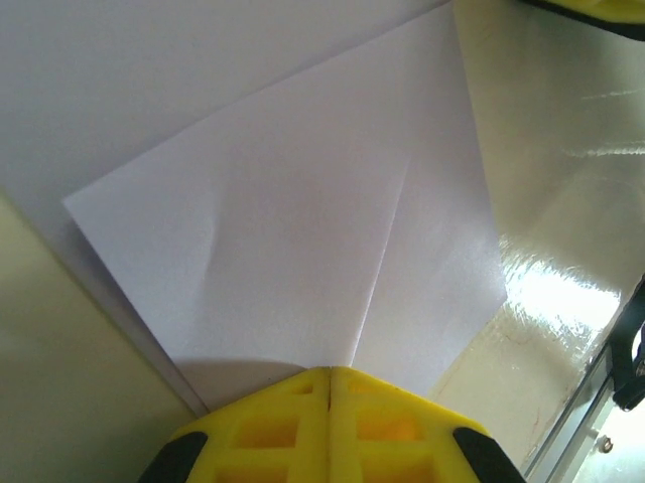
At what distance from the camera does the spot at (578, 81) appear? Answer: About 140 millimetres.
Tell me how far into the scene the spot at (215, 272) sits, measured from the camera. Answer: About 72 millimetres.
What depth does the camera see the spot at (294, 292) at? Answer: About 84 millimetres.
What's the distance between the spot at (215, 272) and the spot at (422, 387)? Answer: About 79 millimetres.
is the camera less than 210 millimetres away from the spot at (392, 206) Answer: Yes.
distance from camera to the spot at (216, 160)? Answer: About 68 millimetres.
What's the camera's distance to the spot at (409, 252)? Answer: About 103 millimetres.
